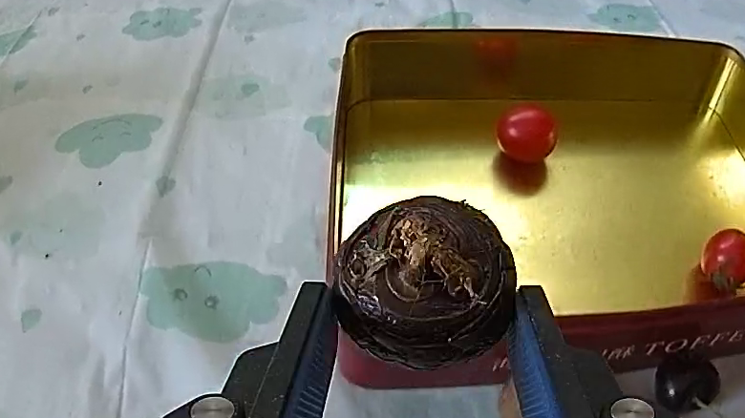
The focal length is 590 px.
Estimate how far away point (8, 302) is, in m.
0.228
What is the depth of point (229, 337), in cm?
23.0
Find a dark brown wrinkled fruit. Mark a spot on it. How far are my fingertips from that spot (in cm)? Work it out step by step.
Where the fingertips would meet: pixel (420, 300), depth ≈ 13.1 cm
Dark brown wrinkled fruit: pixel (424, 274), depth ≈ 11.2 cm
Forward = object depth - fingertip depth = 11.2 - 13.1 = -1.9 cm
Right of the fingertips ≈ 0.1 cm
Down from the fingertips ≈ -1.0 cm
Distance = √(forward² + right² + down²) = √((-1.9)² + 0.1² + (-1.0)²) = 2.1 cm
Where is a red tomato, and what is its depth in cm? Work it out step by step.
Pixel: (524, 132)
Edge pixels: (496, 133), (556, 133)
Size in pixels = 556 - 496 = 60 px
Physical size ≈ 3.1 cm
Depth = focal length × physical size / size in pixels = 590 × 3.1 / 60 = 30.5 cm
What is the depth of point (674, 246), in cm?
27.5
